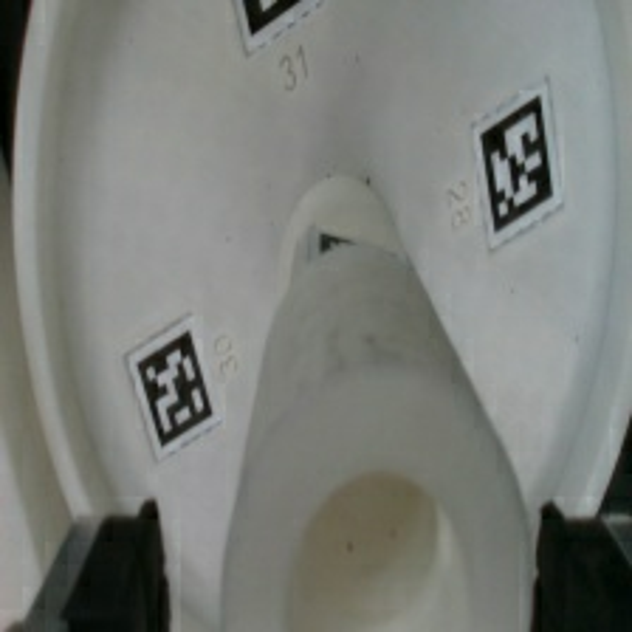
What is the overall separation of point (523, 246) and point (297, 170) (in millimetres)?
78

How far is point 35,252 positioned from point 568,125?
0.170 meters

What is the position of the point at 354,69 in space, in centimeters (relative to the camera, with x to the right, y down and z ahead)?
(1.1, -4.3, 14.2)

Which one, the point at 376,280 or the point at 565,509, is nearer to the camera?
the point at 376,280

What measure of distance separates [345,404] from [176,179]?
0.351ft

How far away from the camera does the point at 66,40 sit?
132mm

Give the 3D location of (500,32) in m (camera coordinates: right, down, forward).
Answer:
(0.057, -0.049, 0.140)

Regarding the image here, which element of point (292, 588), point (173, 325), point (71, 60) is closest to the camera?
point (292, 588)

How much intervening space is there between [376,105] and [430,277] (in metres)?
0.038

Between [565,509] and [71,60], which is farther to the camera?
[565,509]

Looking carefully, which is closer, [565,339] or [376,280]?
[376,280]

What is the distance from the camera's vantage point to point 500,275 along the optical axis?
154 mm

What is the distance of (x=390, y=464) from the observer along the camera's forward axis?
0.198 ft

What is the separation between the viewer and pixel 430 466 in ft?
0.199

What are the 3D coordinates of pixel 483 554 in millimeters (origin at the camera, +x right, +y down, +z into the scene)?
(23, 19, 63)

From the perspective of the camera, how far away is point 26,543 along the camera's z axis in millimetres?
139

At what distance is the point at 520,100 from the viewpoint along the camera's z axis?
14.4 centimetres

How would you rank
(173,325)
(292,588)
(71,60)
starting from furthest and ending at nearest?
(173,325)
(71,60)
(292,588)

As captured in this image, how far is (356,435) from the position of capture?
2.32 inches

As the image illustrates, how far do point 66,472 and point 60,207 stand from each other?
5.0cm

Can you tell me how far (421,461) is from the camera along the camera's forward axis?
0.060 meters

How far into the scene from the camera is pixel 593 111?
0.143 m

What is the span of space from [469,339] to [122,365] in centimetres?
12.3
